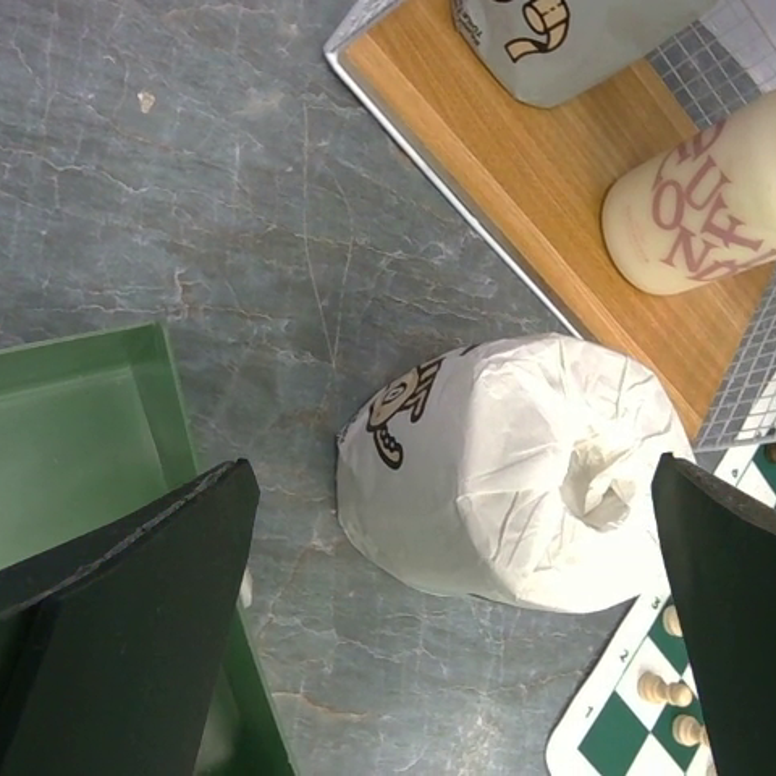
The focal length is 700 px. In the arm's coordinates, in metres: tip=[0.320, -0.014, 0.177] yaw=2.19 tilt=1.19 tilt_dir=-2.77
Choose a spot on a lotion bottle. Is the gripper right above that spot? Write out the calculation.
Lotion bottle: at (749, 194)
Going straight down, the gripper lands at: (243, 515)
Offset right in the image ≈ 0.192 m
Offset up in the image ≈ 0.147 m
Image right, in the arm's axes = (cos(yaw), sin(yaw)) = (cos(2.19), sin(2.19)) = (-0.580, 0.814)
Image up, in the arm's axes = (-sin(yaw), cos(yaw)) = (-0.814, -0.580)
Move = offset right × image right + offset up × image up = 0.192 × (-0.580, 0.814) + 0.147 × (-0.814, -0.580) = (-0.231, 0.071) m
Target = tip + move = (0.320, -0.014) + (-0.231, 0.071) = (0.089, 0.057) m
Distance to move = √((-0.231)² + 0.071²) = 0.242 m
Lined up (within 0.02 m)? 0.242 ≥ 0.02, so no
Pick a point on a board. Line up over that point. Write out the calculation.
Board: at (610, 739)
Going straight down, the gripper lands at: (243, 515)
Offset right in the image ≈ 0.200 m
Offset up in the image ≈ -0.112 m
Image right, in the arm's axes = (cos(yaw), sin(yaw)) = (cos(2.19), sin(2.19)) = (-0.580, 0.814)
Image up, in the arm's axes = (-sin(yaw), cos(yaw)) = (-0.814, -0.580)
Move = offset right × image right + offset up × image up = 0.200 × (-0.580, 0.814) + (-0.112) × (-0.814, -0.580) = (-0.025, 0.228) m
Target = tip + move = (0.320, -0.014) + (-0.025, 0.228) = (0.295, 0.214) m
Distance to move = √((-0.025)² + 0.228²) = 0.229 m
Lined up already (within 0.02 m)? 0.229 ≥ 0.02, so no
